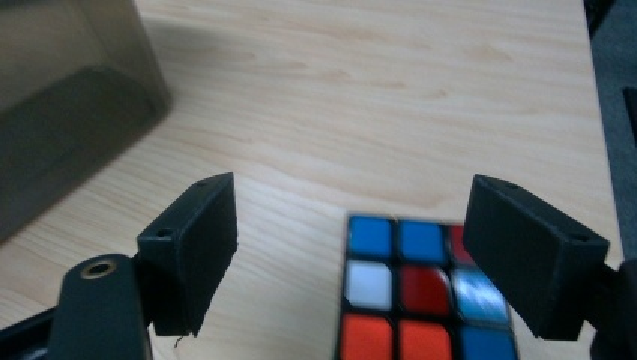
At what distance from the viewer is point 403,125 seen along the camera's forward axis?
0.768 feet

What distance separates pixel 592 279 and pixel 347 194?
14.2 cm

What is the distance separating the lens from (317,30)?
12.37 inches

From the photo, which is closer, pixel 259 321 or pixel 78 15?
pixel 259 321

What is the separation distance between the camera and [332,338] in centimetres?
15.4

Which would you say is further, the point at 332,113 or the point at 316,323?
the point at 332,113

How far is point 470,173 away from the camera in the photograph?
0.678 ft

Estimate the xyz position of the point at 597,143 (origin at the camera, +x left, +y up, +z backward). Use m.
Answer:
(-0.187, 0.024, -0.217)

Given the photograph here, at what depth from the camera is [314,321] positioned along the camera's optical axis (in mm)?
159

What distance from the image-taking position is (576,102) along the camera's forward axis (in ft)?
0.79

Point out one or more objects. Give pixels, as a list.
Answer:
- colour-tiled puzzle cube (409,290)

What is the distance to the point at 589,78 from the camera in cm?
25.5

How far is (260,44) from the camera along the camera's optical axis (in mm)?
305

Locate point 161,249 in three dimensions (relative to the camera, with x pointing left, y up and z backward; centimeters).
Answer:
(3.1, -1.4, -6.4)

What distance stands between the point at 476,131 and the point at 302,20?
206 millimetres

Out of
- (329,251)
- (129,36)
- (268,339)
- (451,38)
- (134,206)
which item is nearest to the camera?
(268,339)

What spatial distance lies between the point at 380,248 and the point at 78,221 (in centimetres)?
18.7

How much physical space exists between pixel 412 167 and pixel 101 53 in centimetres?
21.3
